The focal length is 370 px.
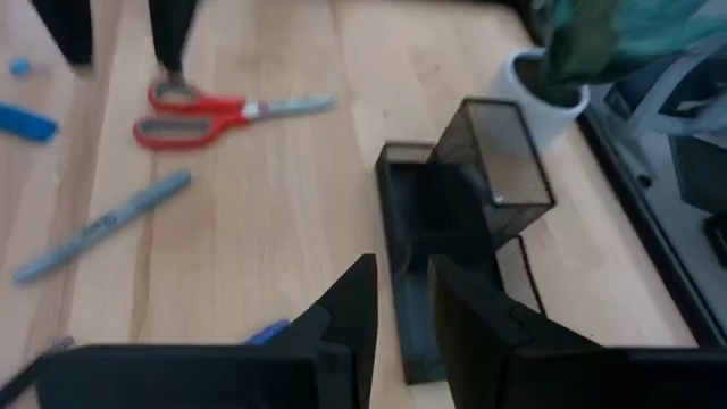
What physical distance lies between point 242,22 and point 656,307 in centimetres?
54.2

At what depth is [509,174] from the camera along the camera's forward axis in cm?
27.2

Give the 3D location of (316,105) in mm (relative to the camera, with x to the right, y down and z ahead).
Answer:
(-51, -106, 385)

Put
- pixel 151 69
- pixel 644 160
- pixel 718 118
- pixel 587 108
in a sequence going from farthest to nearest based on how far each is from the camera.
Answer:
pixel 644 160, pixel 718 118, pixel 587 108, pixel 151 69

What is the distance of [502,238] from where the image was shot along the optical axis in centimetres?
30.4

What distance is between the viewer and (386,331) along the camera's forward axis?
0.294 metres

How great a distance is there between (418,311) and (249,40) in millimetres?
345

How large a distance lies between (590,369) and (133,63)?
0.443m

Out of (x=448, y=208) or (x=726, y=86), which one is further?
(x=726, y=86)

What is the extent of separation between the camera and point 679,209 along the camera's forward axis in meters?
1.745

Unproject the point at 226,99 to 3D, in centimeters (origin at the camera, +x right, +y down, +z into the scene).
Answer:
(-13.5, -10.4, 35.6)

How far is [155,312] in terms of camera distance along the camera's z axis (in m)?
0.263

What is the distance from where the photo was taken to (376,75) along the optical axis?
432mm

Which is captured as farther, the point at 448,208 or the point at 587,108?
the point at 587,108

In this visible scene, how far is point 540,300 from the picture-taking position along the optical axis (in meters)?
0.334

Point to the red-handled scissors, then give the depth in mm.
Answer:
(210, 116), 345 mm

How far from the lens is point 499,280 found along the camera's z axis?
1.086 feet

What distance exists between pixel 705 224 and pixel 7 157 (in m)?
2.392
